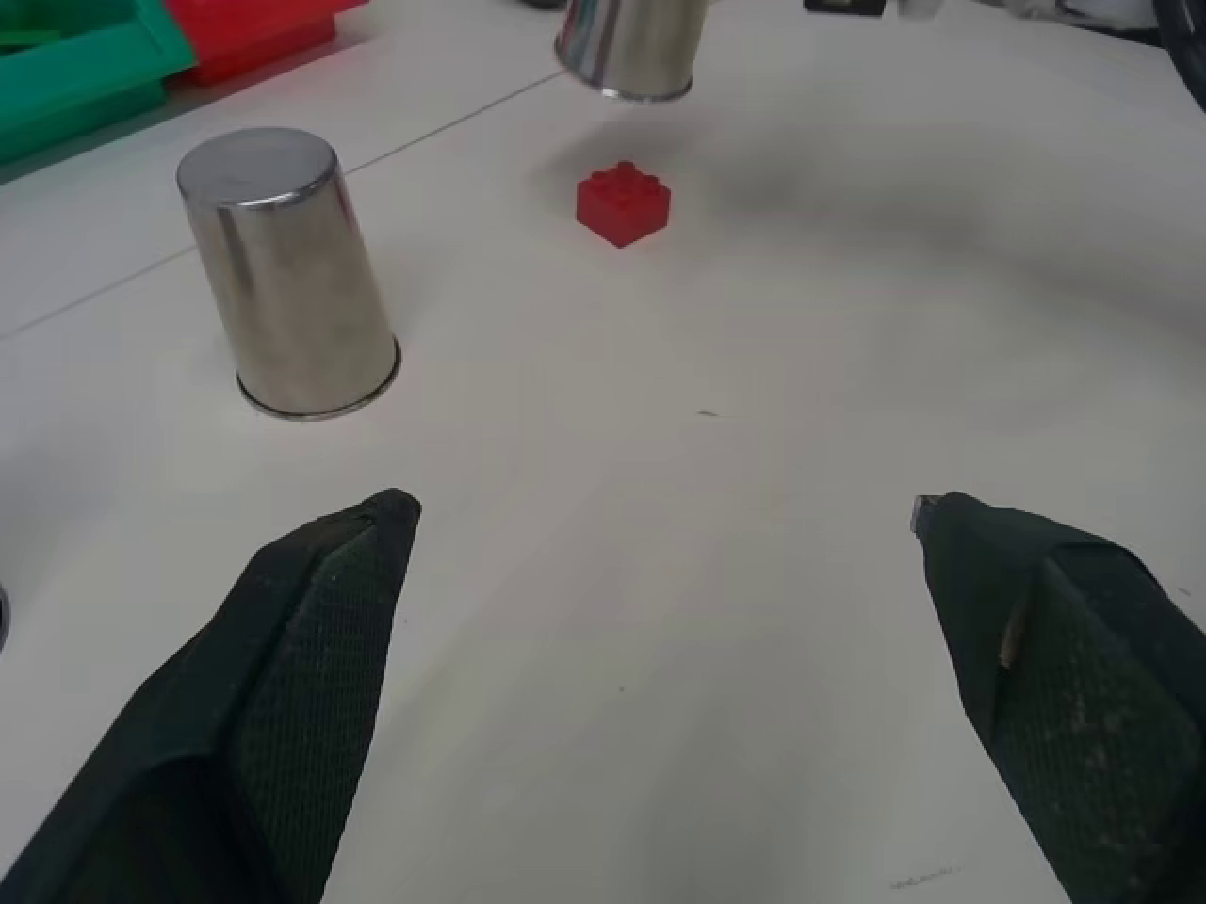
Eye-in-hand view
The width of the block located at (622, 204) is 0.042m.
